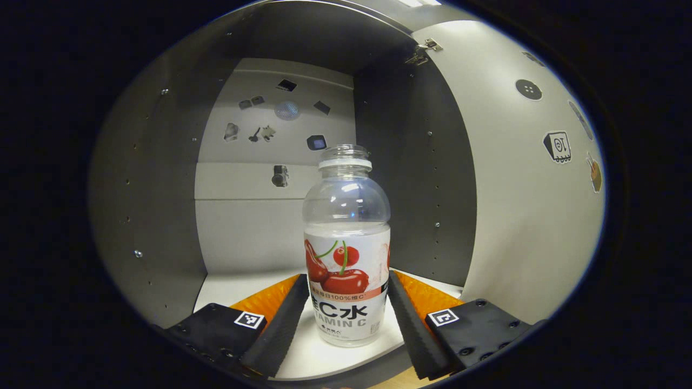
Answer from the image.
depth at the white shelf at (x=244, y=292) (m) ... 0.205
the point at (x=287, y=86) z distance from camera (m) ... 0.343
camera depth of the point at (x=250, y=158) (m) ... 0.305
sensor-to-point at (x=456, y=148) distance (m) ... 0.207
the point at (x=231, y=139) z distance from camera (m) ... 0.281
further back: the point at (x=226, y=140) or the point at (x=334, y=172) ... point at (x=226, y=140)
